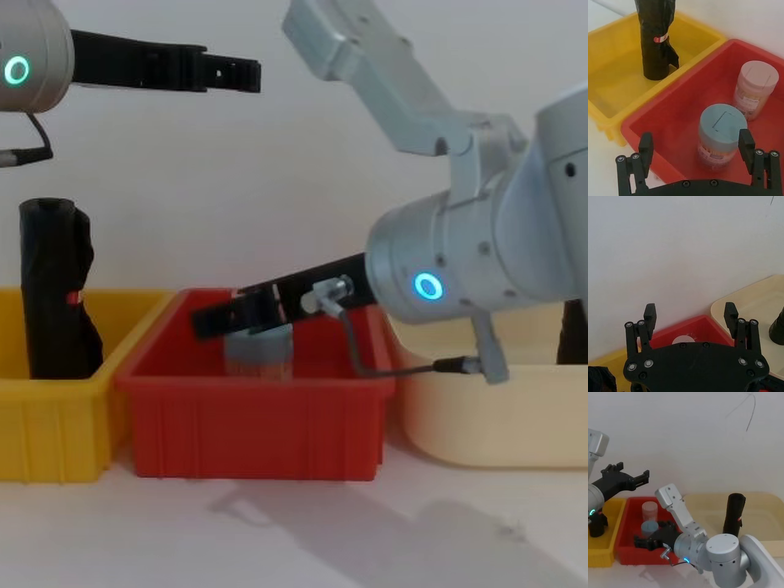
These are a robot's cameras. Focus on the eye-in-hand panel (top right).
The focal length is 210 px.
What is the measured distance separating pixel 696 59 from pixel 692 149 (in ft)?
0.420

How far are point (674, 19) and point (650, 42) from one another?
119 mm

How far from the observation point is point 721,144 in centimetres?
20.4

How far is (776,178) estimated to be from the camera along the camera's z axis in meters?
0.131

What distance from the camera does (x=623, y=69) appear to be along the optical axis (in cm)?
38.3

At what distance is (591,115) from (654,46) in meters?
0.135

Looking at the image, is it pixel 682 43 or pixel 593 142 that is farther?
pixel 682 43

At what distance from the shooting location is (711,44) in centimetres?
36.4

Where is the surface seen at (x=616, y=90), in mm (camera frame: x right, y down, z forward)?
(-119, -13, 351)

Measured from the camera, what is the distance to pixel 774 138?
0.297 metres

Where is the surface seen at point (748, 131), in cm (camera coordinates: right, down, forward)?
(5.2, 2.7, 16.9)

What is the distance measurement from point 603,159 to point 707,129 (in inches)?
6.09

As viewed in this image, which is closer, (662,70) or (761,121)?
(761,121)

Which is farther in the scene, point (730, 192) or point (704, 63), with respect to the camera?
point (704, 63)

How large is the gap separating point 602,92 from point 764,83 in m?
0.257

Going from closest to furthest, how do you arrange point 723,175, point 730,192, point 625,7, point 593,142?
point 730,192 → point 723,175 → point 593,142 → point 625,7

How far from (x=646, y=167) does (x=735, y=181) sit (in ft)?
0.503

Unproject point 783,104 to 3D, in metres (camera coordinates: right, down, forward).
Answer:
(0.161, 0.011, 0.336)

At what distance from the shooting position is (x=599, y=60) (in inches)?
14.74

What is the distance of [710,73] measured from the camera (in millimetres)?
321

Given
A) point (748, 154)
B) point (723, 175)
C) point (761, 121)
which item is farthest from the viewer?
point (761, 121)

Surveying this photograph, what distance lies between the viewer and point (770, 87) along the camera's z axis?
25.8cm

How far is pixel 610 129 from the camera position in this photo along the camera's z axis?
23.0 cm
